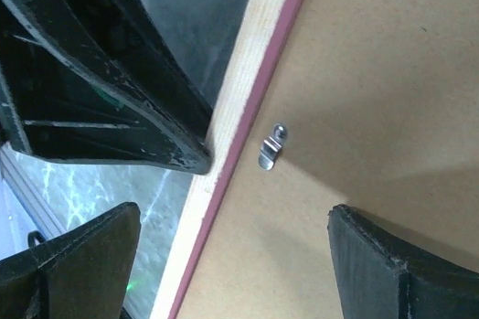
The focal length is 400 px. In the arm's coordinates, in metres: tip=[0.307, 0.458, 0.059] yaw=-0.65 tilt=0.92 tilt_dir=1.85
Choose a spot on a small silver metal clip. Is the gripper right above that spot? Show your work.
Small silver metal clip: pixel (271, 147)
Going straight down, the gripper lands at: (289, 187)
Error right in the image ≈ -0.009 m
Error up in the image ≈ 0.017 m
Image right, in the arm's axes = (cos(yaw), sin(yaw)) = (cos(-0.65), sin(-0.65)) = (0.796, -0.605)
Image up, in the arm's axes = (-sin(yaw), cos(yaw)) = (0.605, 0.796)
Move = error right × image right + error up × image up = -0.009 × (0.796, -0.605) + 0.017 × (0.605, 0.796) = (0.003, 0.019) m
Goal = tip + move = (0.307, 0.458) + (0.003, 0.019) = (0.310, 0.477) m
Length of the move = √(0.003² + 0.019²) = 0.019 m
Lined up (within 0.02 m)? 0.019 < 0.02, so yes
